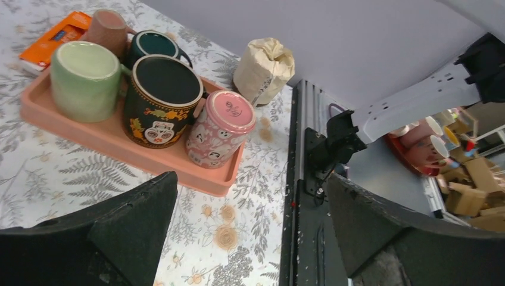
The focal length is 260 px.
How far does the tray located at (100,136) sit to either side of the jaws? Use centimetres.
Close to 22.1 cm left.
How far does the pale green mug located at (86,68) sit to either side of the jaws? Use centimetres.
Close to 22.2 cm left.
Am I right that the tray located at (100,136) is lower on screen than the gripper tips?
No.
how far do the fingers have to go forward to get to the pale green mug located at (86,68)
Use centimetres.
I'd say 21.6 cm.
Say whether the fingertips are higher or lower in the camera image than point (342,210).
The fingertips are higher in the camera image.
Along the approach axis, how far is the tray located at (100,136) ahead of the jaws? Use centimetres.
Close to 16.7 cm.
